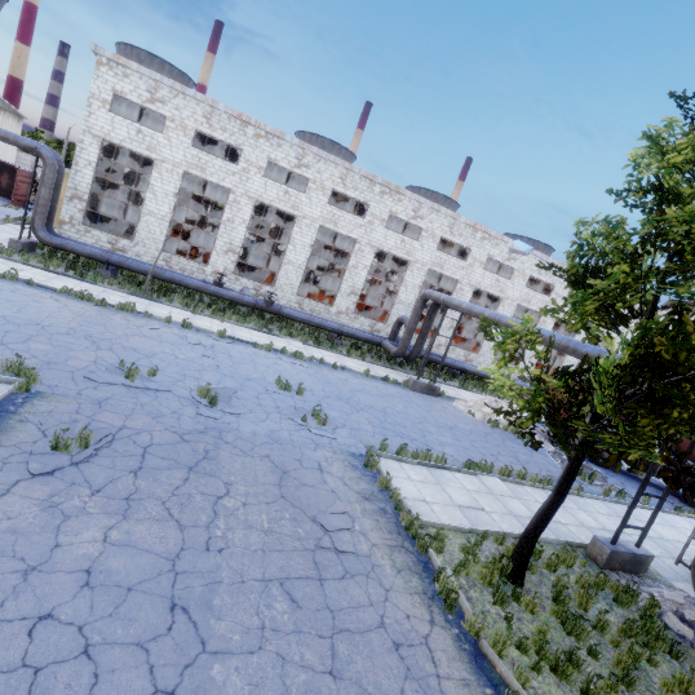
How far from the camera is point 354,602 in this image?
687 centimetres

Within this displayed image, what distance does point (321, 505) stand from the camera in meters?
9.14

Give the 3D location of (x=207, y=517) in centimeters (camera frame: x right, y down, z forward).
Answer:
(-252, 306, 756)

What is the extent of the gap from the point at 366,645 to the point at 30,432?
7.22m

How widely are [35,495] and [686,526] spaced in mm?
21741

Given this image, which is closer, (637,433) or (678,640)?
(637,433)

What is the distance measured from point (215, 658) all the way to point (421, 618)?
350cm

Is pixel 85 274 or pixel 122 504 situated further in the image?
pixel 85 274

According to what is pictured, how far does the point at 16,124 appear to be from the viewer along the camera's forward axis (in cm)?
5040

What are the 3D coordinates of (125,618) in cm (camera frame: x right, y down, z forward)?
(-279, 341, 533)

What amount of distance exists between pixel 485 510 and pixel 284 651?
7.69 meters

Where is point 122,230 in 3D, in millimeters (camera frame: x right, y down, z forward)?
(-21066, -11001, 38755)

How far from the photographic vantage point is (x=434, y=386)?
883 inches

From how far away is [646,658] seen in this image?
8110 millimetres

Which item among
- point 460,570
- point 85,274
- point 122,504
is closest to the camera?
point 122,504

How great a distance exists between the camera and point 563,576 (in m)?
9.13

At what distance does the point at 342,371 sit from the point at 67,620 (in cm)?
1627

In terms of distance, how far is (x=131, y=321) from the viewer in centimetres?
1657

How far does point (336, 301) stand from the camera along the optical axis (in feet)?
99.2

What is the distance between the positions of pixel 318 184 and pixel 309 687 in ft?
88.6

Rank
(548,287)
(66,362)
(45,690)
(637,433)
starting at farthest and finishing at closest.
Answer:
1. (548,287)
2. (66,362)
3. (637,433)
4. (45,690)

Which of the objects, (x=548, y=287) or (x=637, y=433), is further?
(x=548, y=287)

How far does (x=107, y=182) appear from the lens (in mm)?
30121
